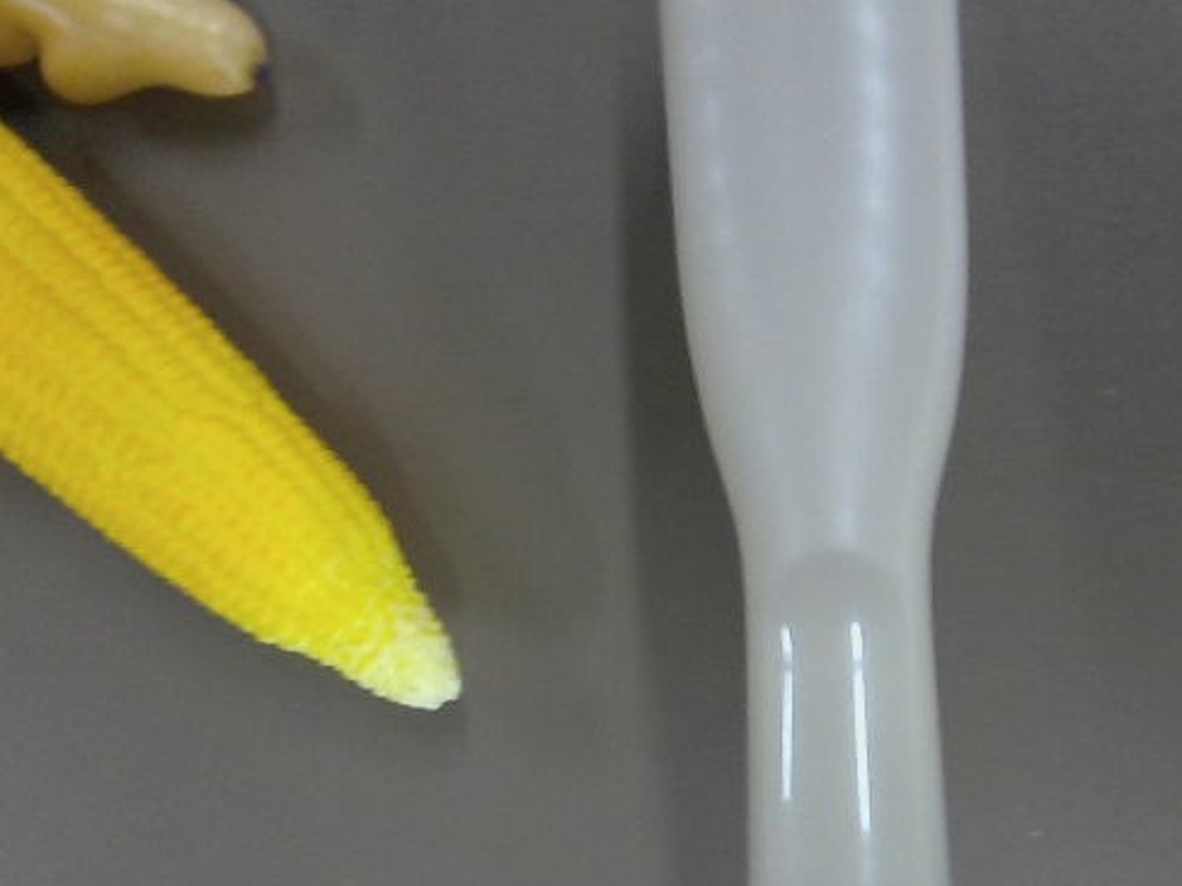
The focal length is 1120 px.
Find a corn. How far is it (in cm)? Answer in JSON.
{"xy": [107, 386], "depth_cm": 21.8}
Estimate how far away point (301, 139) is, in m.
0.254
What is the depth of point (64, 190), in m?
0.232
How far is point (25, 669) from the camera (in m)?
0.278
